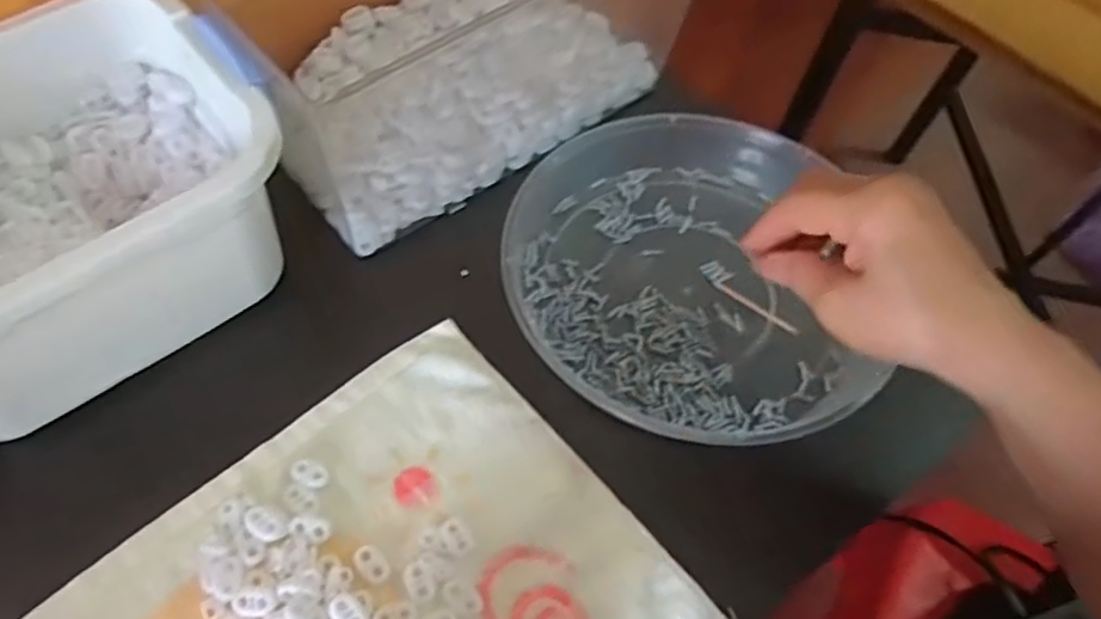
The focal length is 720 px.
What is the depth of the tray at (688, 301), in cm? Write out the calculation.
Opposite edges: (547, 366), (892, 366)
Physical size: about 21.4 cm
Size in the image = 892 - 547 = 345 px
Depth = focal length * physical size / size in the image = 720 * 21.4 / 345 = 44.7 cm
